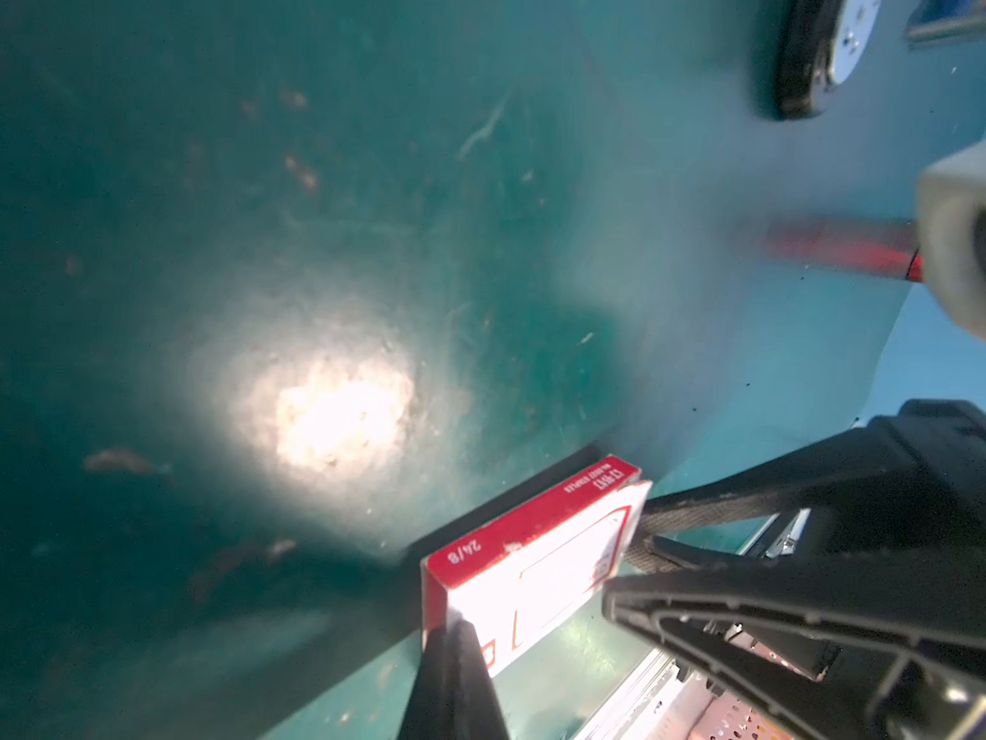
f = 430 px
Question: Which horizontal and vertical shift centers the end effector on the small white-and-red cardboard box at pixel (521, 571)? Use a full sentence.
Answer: To center the small white-and-red cardboard box on the tool axis, the gripper moves 1.7 centimetres right and 1.0 centimetres up.

